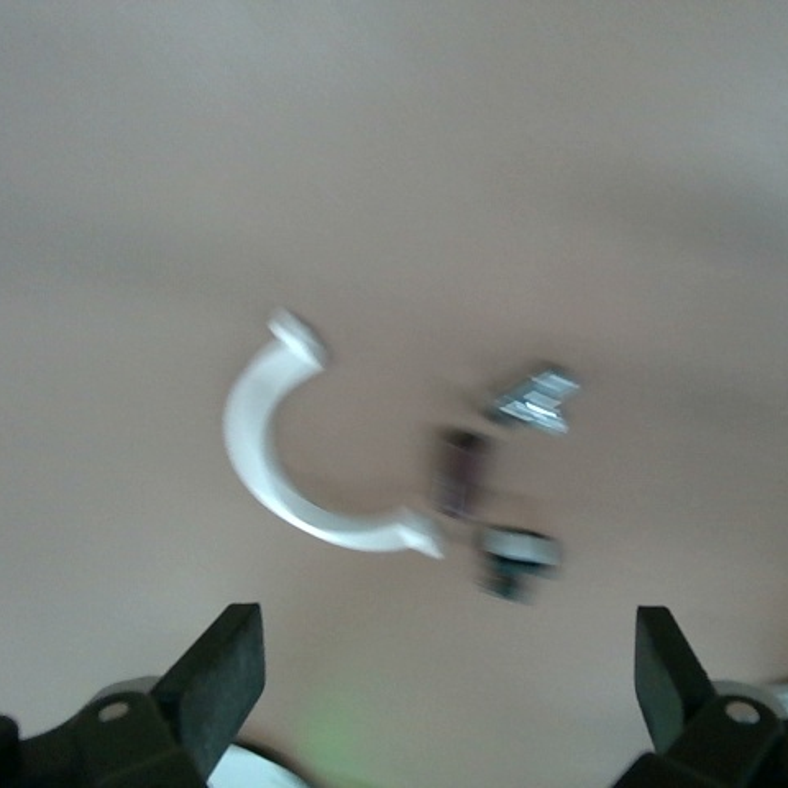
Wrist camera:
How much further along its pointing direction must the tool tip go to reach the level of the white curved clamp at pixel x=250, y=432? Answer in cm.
The white curved clamp at pixel x=250, y=432: 29.3 centimetres.
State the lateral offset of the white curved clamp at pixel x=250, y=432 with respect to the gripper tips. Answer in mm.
For the white curved clamp at pixel x=250, y=432: 161 millimetres left.
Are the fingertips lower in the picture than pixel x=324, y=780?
No.
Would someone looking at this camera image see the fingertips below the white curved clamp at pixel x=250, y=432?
Yes.
